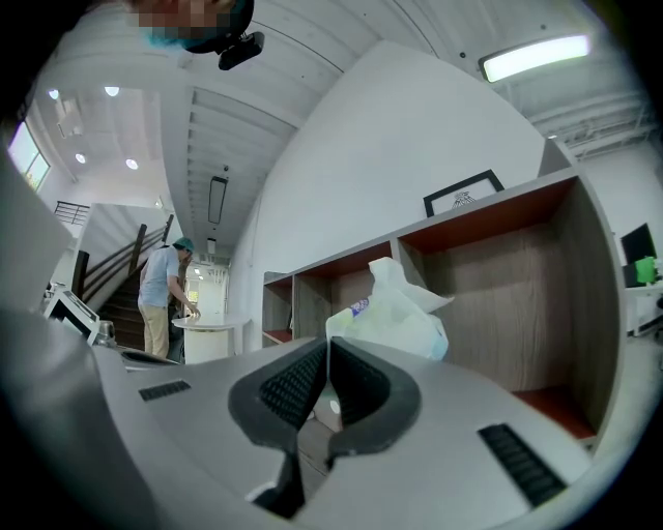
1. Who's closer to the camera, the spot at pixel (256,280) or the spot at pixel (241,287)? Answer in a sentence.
I'd say the spot at pixel (256,280).
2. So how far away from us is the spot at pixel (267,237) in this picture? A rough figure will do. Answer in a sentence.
It's roughly 4 ft from the lens.
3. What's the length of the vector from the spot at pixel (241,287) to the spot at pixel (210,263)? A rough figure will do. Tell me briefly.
Straight line: 11 ft.
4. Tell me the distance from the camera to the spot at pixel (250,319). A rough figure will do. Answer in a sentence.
I'd estimate 4 ft.
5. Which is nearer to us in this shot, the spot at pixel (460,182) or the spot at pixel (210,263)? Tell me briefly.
The spot at pixel (460,182), by the look of it.
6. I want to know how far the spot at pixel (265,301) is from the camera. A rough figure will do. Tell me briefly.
About 2 ft from the camera.
